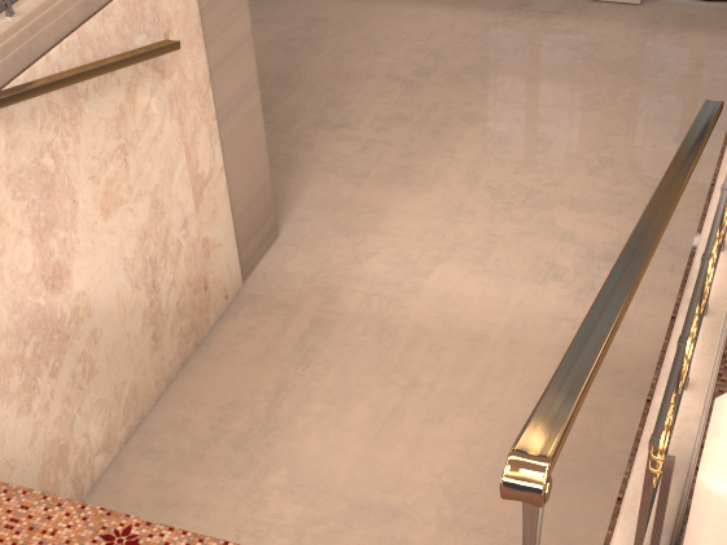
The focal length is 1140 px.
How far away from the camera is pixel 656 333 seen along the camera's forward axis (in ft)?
30.8

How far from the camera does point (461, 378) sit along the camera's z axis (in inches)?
356

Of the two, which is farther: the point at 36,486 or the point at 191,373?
the point at 191,373

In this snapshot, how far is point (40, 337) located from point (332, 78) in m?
6.85

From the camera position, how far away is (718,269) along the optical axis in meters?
4.51

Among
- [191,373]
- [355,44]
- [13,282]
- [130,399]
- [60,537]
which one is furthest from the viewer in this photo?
[355,44]

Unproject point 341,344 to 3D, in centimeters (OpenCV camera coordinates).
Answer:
(-18, 60, 950)

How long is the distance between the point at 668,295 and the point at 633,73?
418 cm

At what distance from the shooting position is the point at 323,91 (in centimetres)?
1329

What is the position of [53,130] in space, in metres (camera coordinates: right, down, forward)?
(-1.92, -0.87, 7.32)

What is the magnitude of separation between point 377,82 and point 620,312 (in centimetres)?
978

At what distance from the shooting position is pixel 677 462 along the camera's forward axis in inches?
144

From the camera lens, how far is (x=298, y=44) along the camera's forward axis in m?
14.3

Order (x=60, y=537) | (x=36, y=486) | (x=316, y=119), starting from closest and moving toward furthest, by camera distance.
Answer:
(x=60, y=537) < (x=36, y=486) < (x=316, y=119)

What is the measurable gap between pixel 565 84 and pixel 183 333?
584cm

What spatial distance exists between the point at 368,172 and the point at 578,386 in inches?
336

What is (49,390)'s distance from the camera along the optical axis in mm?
7608

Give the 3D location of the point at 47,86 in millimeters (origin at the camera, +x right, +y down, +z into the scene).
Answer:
(-1831, -1061, 6873)

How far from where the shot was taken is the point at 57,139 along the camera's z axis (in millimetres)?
7368

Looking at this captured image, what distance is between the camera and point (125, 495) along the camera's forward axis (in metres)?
8.19

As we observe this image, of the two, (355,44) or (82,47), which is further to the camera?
(355,44)

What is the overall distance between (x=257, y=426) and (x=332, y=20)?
7.48 metres

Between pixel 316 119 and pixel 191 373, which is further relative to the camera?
pixel 316 119
